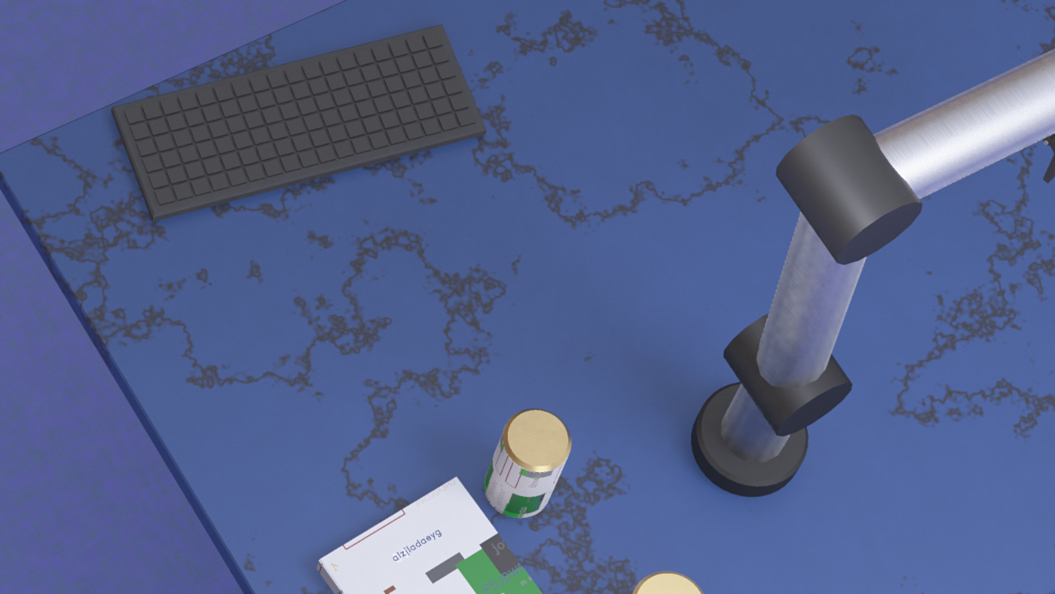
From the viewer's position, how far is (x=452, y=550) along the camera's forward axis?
3.348 m

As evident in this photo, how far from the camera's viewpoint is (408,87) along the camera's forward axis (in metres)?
3.572

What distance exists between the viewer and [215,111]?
3522 mm

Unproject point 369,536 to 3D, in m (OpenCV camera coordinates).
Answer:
(-0.151, 0.228, 3.340)

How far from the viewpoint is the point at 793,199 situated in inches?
115.58

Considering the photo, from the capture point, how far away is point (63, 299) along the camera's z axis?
4.195 metres

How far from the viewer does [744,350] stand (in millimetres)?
3294

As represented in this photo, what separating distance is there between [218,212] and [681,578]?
1.999 feet

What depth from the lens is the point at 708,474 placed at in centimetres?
344.1

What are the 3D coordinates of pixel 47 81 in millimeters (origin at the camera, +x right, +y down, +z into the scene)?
(-593, -267, 4323)

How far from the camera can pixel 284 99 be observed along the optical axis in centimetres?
354.1

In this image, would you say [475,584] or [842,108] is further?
[842,108]

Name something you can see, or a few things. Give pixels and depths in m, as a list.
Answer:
- keyboard (297, 122): 3.532 m

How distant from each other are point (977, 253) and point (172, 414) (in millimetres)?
856

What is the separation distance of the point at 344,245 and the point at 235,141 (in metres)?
0.152

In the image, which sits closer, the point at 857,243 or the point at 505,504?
the point at 857,243

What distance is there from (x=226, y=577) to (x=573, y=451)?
0.766m

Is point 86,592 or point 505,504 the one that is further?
point 86,592
